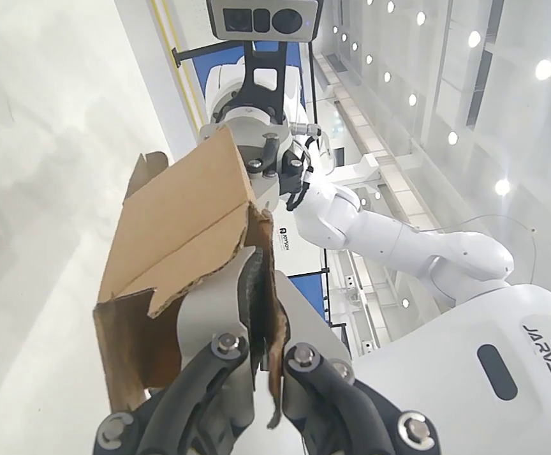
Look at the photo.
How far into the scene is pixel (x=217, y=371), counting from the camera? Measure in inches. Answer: 3.1 in
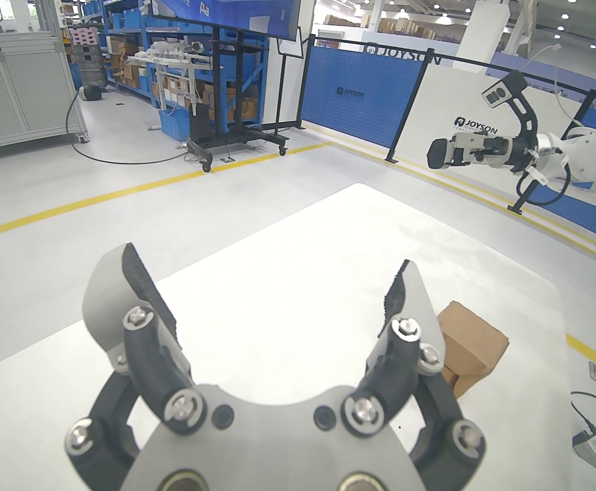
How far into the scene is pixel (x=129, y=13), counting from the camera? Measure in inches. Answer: 119.7 in
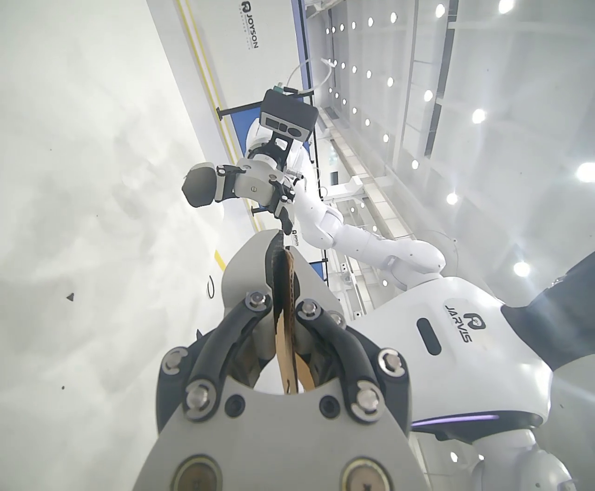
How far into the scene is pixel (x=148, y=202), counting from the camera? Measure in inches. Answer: 14.0 in
